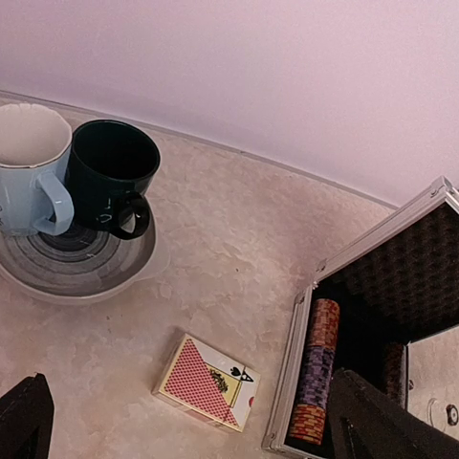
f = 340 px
So is the light-blue mug at (21, 141) left of the fingers, or right of them?
A. left
B. right
Answer: A. left
Is the light-blue mug at (21, 141) beyond where the jaws end up after a 40 cm advance along their pointing direction?
A. Yes
B. No
Answer: B. No
Which one, up or down in the camera frame, makes the tool point straight at the light-blue mug at (21, 141)?
A. up
B. down
Answer: A. up
